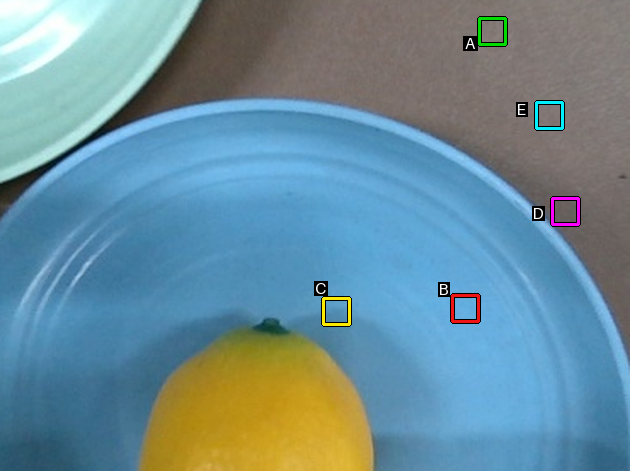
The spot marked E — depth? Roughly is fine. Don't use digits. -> eighteen centimetres
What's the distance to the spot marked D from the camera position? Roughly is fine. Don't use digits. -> eighteen centimetres
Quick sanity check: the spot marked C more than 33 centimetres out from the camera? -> no
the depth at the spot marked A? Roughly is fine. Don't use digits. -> eighteen centimetres
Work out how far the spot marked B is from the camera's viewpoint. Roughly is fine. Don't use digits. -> eighteen centimetres
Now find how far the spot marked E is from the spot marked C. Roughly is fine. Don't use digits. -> eight centimetres
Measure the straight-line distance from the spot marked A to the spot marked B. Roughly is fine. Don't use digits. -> eight centimetres
